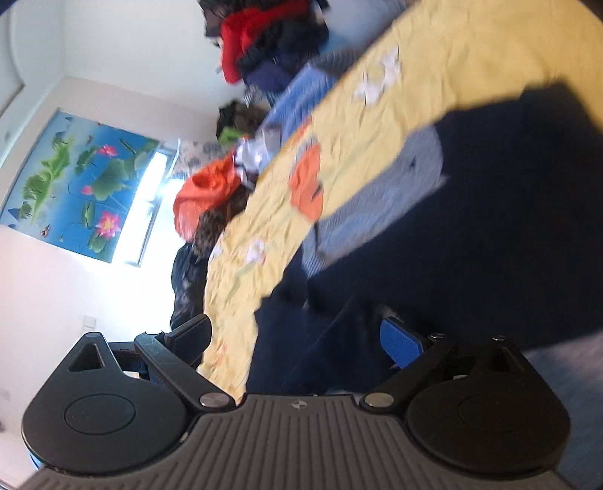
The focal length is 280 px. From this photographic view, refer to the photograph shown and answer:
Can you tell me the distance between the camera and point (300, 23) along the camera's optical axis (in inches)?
41.85

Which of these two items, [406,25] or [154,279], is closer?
[406,25]

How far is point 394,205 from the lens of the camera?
23.4 centimetres

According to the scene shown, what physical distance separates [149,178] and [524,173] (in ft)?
8.44

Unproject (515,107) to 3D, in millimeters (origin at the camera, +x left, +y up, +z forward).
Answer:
(-153, 101, 131)

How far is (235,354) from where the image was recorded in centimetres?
47.9

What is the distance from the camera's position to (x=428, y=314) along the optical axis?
0.16 m

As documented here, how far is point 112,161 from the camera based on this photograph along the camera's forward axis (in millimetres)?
2008

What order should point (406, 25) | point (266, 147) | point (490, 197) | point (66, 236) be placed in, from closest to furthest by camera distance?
point (490, 197) < point (406, 25) < point (266, 147) < point (66, 236)

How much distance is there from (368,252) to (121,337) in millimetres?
2178

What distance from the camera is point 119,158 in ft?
6.71

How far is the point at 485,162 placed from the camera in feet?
0.48

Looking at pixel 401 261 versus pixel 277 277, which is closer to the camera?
pixel 401 261

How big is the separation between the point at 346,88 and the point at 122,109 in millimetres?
2778

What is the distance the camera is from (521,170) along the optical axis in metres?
0.12

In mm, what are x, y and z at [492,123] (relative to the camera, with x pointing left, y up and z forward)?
(-140, 92, 149)

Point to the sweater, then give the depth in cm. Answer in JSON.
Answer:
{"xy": [508, 234], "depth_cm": 11.7}

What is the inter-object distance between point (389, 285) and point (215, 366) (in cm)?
52.2
